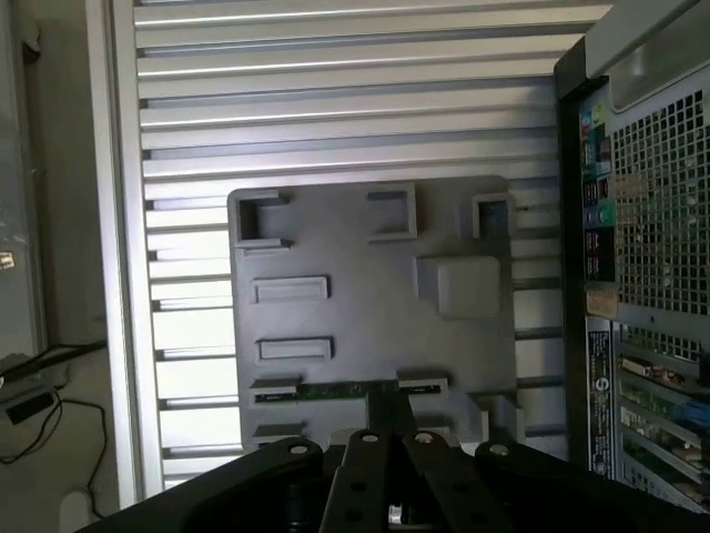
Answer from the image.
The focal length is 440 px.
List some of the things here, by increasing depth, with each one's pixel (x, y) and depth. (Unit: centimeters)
1. black cable: [20, 371], 45.4 cm
2. black cable: [34, 445], 125.3 cm

